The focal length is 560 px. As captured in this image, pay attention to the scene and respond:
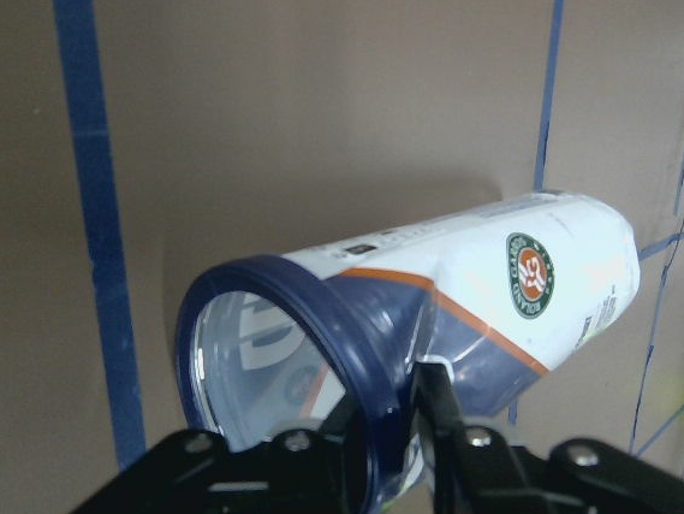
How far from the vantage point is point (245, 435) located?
186 millimetres

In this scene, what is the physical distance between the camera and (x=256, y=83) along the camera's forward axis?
0.19 metres

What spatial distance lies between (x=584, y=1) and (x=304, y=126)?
20.6 centimetres

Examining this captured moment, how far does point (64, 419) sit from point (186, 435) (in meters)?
0.08

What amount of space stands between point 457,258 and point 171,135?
0.311 feet

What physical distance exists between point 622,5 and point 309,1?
24.3cm

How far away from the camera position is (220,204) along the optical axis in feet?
0.61

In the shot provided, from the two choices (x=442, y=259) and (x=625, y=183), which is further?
(x=625, y=183)

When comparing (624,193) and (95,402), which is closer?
(95,402)

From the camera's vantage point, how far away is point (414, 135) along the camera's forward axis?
9.52 inches

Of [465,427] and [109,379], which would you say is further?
[109,379]

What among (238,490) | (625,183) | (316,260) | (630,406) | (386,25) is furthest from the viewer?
(630,406)

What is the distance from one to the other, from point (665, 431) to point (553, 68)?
0.52 metres

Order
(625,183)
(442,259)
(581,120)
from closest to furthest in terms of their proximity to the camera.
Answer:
(442,259) < (581,120) < (625,183)

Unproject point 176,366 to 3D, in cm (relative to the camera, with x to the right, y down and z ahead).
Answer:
(-5.2, 3.5, 17.9)

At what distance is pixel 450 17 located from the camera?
0.24 metres

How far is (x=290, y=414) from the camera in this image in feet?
0.65

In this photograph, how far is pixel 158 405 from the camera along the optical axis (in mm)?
189

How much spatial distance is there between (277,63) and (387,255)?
80 mm

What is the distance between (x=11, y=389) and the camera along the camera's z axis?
15.8 cm

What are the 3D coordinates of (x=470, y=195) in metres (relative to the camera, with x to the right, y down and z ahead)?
(0.064, -0.031, 0.279)

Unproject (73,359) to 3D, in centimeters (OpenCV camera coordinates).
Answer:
(-7.9, 3.0, 16.7)

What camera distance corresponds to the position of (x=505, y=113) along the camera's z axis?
0.28 m
